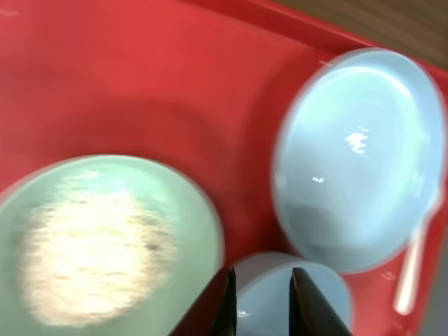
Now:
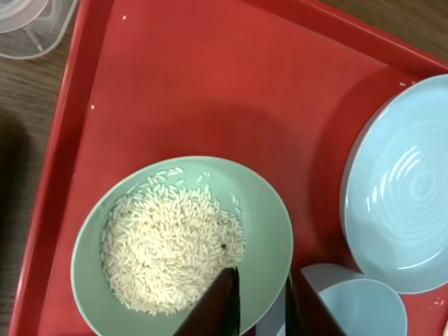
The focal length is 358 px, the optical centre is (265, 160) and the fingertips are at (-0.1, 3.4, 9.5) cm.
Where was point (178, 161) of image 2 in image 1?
[84, 163]
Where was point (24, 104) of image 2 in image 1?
out of view
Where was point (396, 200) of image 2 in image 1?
[333, 182]
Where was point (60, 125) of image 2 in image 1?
out of view
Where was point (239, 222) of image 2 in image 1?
[168, 220]
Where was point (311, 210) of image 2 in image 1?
[244, 199]
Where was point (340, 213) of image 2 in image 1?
[274, 201]
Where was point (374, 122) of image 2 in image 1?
[298, 104]
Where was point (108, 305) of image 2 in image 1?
[22, 325]
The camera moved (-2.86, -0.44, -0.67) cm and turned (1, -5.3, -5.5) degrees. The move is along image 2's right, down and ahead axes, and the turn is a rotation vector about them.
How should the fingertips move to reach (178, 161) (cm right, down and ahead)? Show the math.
Same point in image 1: (84, 163)
Lens distortion: small
Without the rotation = (84, 163) rotated by (-1, 5.3, 5.5) degrees = (124, 154)
Disparity in x = 124 - 178 = -54 px
Pixels from centre = 124 - 265 = -141 px
Depth = (focal length · move right - pixels from centre · move ahead) / disparity = (358 · (-2.86) - (-141) · (-0.67)) / (-54) = (-1023.88 - 94.47) / (-54) = -1118.35 / (-54) = 20.7 cm
Right of the camera = (x - centre x) · depth / focal length = (178 - 265) · 20.7 / 358 = -5.0 cm
Down from the camera = (y - centre y) · depth / focal length = (161 - 160) · 20.7 / 358 = 0.1 cm
From the fingertips = (right, down, depth) - fingertips = (-5.0, 0.1, 20.7) - (-0.1, 3.4, 9.5) = (-4.9, -3.3, 11.2) cm
Would closing now pinch that exact spot? no
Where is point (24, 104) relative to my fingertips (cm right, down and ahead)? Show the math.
Same point in image 1: out of view, so can't triangulate
Depth ≈ 19.1 cm
Right of the camera = (x - centre x) · depth / focal length = (24 - 265) · 19.1 / 358 = -12.9 cm
Down from the camera = (y - centre y) · depth / focal length = (104 - 160) · 19.1 / 358 = -3.0 cm
From the fingertips = (right, down, depth) - fingertips = (-12.9, -3.0, 19.1) - (-0.1, 3.4, 9.5) = (-12.8, -6.4, 9.6) cm
Would closing now pinch that exact spot? no
